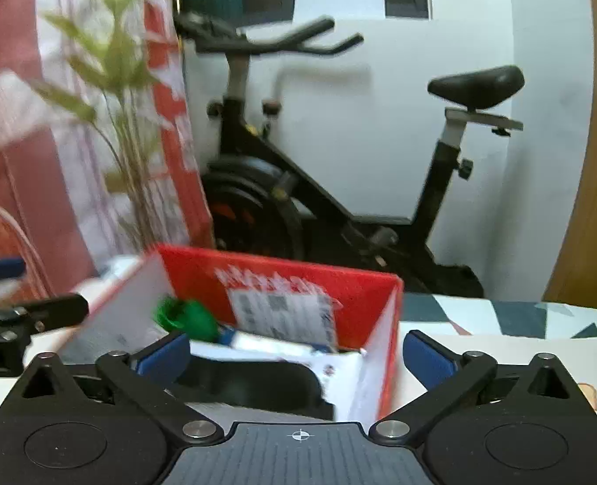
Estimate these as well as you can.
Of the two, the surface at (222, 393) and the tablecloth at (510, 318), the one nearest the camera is the surface at (222, 393).
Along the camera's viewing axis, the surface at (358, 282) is 33.7 cm out.
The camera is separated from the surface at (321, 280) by 35.1 cm.
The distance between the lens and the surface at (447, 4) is 76.0 cm.
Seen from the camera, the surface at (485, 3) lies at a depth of 71.2 cm.
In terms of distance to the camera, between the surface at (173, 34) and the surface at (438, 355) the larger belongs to the surface at (173, 34).
